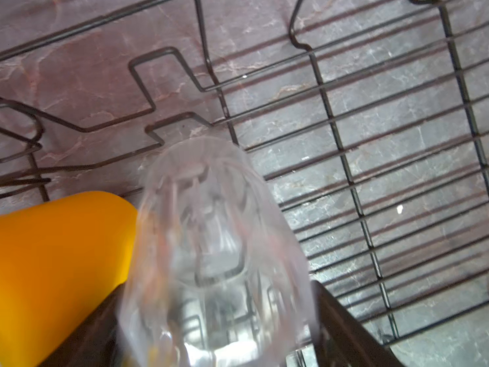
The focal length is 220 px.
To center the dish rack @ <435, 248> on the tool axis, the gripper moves 7.8 inches to the right and 2.6 inches down.
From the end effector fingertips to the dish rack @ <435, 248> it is 8.9 inches.
